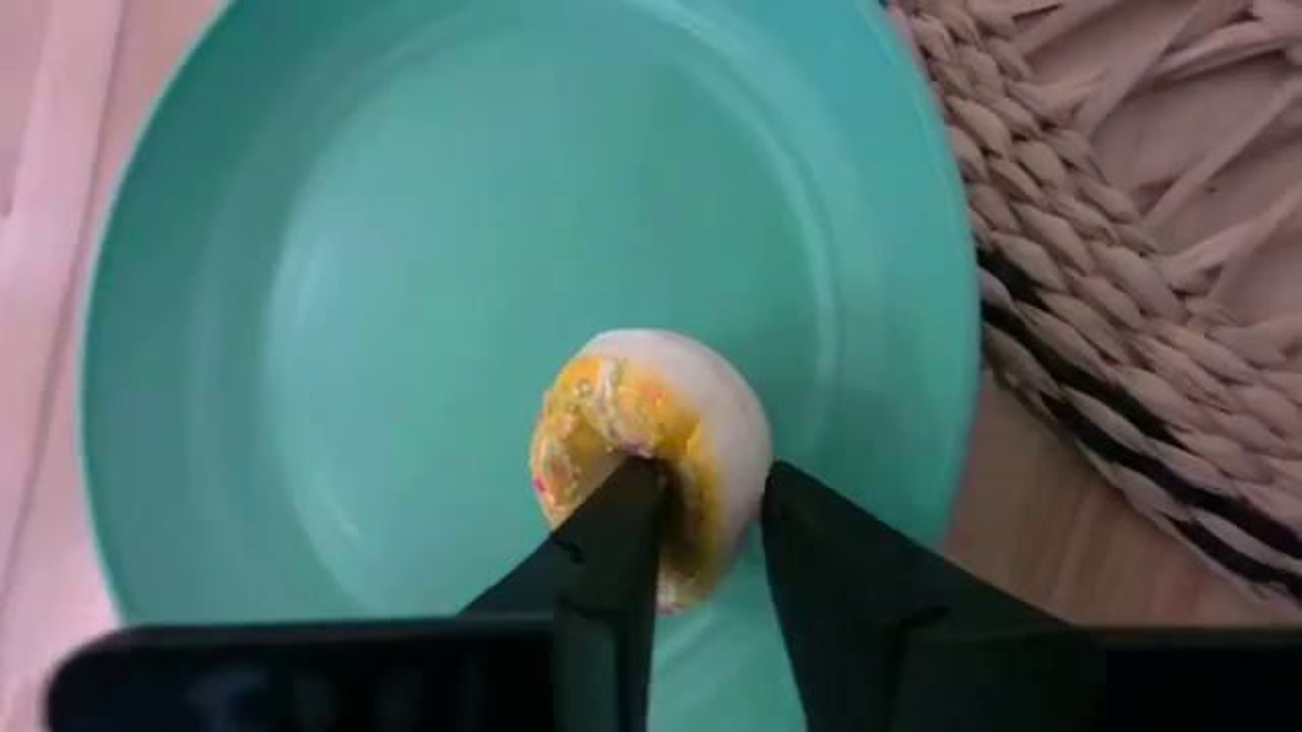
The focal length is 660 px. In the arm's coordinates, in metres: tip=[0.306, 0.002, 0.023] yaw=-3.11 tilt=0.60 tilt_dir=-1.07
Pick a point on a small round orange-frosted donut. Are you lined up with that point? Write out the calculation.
Small round orange-frosted donut: at (702, 432)
Where the gripper would land if lowered straight down: (717, 487)
Offset right in the picture ≈ 0.001 m
Offset up in the picture ≈ 0.008 m
Picture right, in the arm's axes = (cos(yaw), sin(yaw)) = (cos(-3.11), sin(-3.11)) = (-1.000, -0.032)
Picture up, in the arm's axes = (-sin(yaw), cos(yaw)) = (0.032, -1.000)
Move = offset right · picture right + offset up · picture up = 0.001 · (-1.000, -0.032) + 0.008 · (0.032, -1.000) = (-0.001, -0.008) m
Goal = tip + move = (0.306, 0.002) + (-0.001, -0.008) = (0.305, -0.006) m
Distance to move = √((-0.001)² + (-0.008)²) = 0.008 m
Lined up (within 0.02 m)? 0.008 < 0.02, so yes
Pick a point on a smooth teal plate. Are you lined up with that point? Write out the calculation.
Smooth teal plate: at (326, 306)
Where the gripper would land if lowered straight down: (717, 487)
Offset right in the picture ≈ -0.101 m
Offset up in the picture ≈ 0.045 m
Picture right, in the arm's axes = (cos(yaw), sin(yaw)) = (cos(-3.11), sin(-3.11)) = (-1.000, -0.032)
Picture up, in the arm's axes = (-sin(yaw), cos(yaw)) = (0.032, -1.000)
Move = offset right · picture right + offset up · picture up = -0.101 · (-1.000, -0.032) + 0.045 · (0.032, -1.000) = (0.102, -0.042) m
Goal = tip + move = (0.306, 0.002) + (0.102, -0.042) = (0.408, -0.040) m
Distance to move = √(0.102² + (-0.042)²) = 0.110 m
Lined up (within 0.02 m)? 0.110 ≥ 0.02, so no
